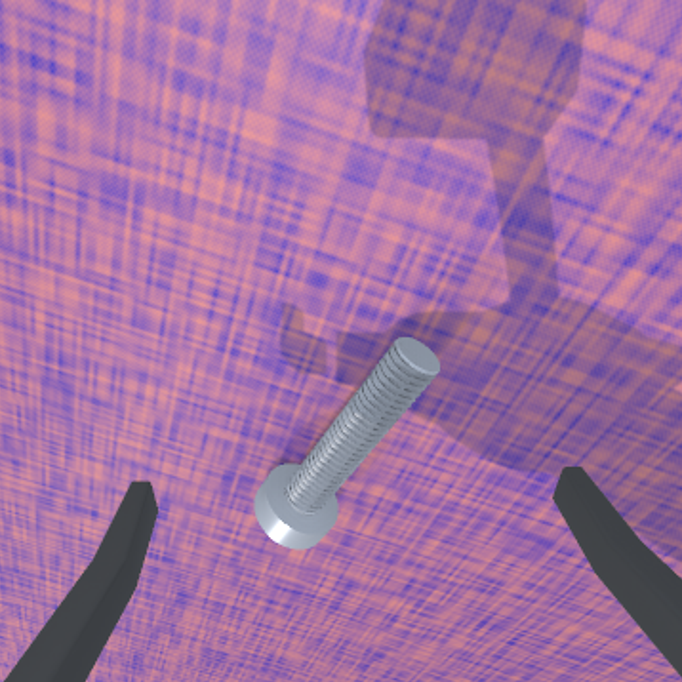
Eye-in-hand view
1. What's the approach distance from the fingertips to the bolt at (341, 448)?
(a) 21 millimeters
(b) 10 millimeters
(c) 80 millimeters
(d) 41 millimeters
(c) 80 millimeters
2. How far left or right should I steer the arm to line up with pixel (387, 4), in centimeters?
1.5 centimeters right.
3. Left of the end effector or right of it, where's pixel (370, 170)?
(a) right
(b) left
(a) right
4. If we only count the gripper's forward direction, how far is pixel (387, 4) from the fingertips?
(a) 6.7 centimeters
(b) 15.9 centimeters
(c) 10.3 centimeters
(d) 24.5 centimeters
(c) 10.3 centimeters
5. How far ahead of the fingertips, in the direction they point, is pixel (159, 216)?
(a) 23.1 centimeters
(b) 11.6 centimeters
(b) 11.6 centimeters
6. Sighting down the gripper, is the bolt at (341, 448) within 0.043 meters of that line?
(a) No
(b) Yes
(a) No
